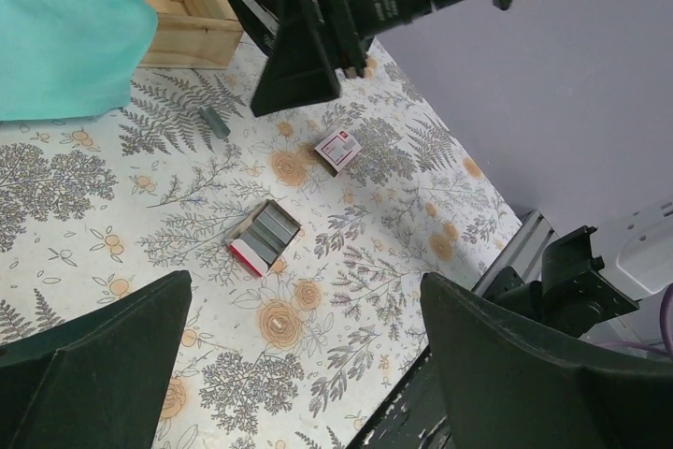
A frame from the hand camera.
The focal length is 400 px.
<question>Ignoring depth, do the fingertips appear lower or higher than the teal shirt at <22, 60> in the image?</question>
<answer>lower</answer>
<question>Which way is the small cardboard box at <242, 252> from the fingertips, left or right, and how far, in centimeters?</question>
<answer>6 centimetres left</answer>
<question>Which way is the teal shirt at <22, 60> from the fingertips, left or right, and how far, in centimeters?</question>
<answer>21 centimetres left</answer>
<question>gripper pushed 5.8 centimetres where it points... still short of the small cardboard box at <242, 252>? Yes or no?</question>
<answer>yes</answer>
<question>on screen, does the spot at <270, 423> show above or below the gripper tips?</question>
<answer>below</answer>
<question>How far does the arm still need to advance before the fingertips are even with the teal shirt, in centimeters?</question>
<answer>19 centimetres</answer>
